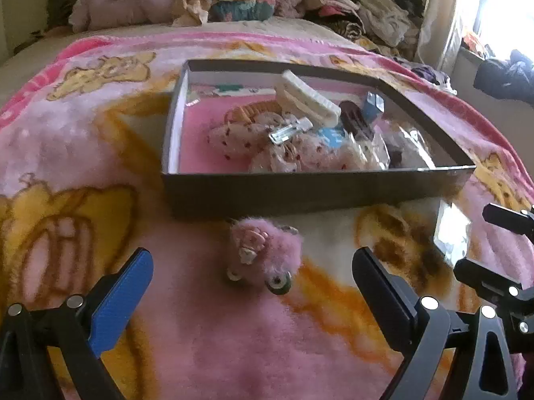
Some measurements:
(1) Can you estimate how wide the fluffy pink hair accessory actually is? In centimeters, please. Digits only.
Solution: 3.7
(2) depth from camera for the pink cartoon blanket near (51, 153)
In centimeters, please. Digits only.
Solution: 18.5
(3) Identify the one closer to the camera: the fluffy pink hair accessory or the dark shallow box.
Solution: fluffy pink hair accessory
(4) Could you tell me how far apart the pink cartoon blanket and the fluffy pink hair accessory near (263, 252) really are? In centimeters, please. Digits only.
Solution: 22.5
